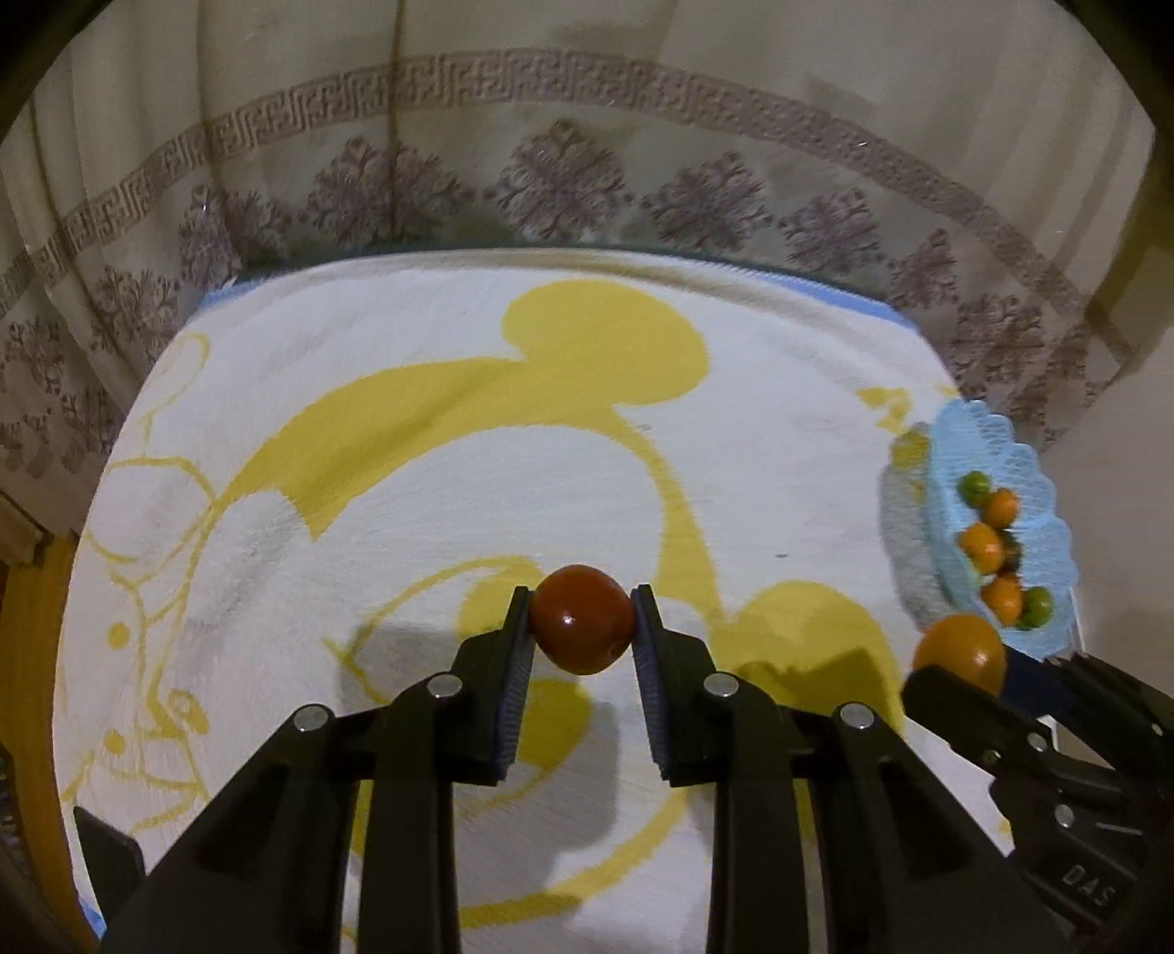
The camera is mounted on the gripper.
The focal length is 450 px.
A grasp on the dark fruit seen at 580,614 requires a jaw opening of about 27 millimetres.
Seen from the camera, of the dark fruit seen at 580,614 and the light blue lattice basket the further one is the light blue lattice basket.
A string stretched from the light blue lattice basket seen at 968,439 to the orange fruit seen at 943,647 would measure 299 millimetres.
